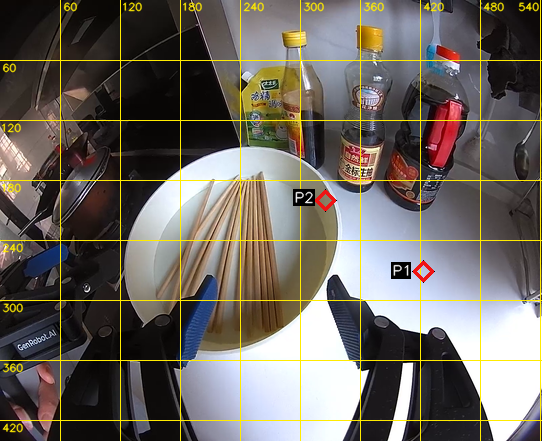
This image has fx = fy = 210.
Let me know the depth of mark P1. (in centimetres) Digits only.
24
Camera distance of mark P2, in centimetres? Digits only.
26
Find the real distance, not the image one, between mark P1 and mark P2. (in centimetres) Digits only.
18
